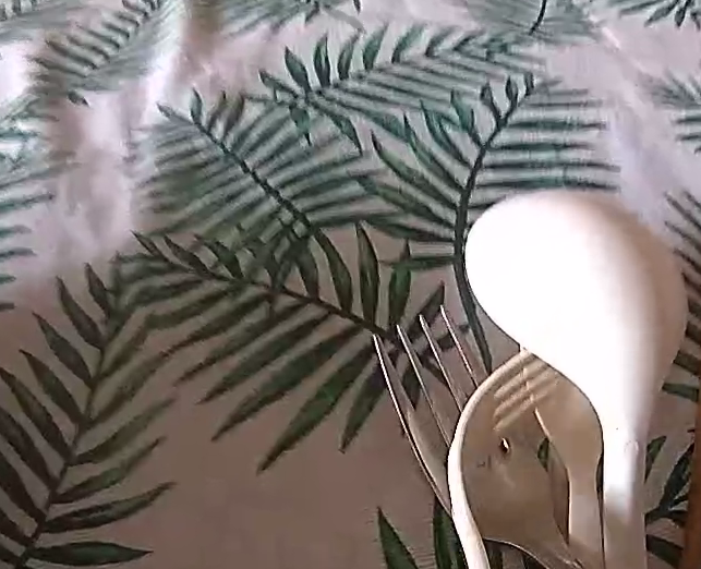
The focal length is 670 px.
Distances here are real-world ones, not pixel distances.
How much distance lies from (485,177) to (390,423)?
0.099 m

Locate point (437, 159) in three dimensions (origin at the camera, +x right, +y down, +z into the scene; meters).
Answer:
(0.029, -0.044, 0.228)

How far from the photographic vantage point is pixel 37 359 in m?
0.181

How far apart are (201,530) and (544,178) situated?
0.157 meters

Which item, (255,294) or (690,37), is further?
(690,37)

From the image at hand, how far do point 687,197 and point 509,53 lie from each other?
105mm

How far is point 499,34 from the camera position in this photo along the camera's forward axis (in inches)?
11.42

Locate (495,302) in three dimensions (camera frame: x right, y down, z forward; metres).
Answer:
(0.034, 0.004, 0.157)

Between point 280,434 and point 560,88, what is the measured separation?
18.5cm

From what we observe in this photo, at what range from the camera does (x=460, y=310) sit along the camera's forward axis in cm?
18.5

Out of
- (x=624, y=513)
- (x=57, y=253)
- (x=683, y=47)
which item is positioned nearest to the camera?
(x=624, y=513)

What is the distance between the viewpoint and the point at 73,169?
23.5 cm

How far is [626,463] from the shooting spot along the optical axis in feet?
0.427

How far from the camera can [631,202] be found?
0.216 m

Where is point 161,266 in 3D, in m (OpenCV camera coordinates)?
(-0.057, -0.007, 0.199)

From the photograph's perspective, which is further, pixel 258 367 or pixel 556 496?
pixel 258 367

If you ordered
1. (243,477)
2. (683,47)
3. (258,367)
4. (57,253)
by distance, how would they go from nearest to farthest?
(243,477) < (258,367) < (57,253) < (683,47)

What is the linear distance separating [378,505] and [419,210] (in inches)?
3.87

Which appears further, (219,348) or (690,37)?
(690,37)

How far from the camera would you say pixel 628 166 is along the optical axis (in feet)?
0.752

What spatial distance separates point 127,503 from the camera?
0.496 feet

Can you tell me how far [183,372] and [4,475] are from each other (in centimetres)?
5.7

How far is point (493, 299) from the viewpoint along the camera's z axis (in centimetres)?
15.7
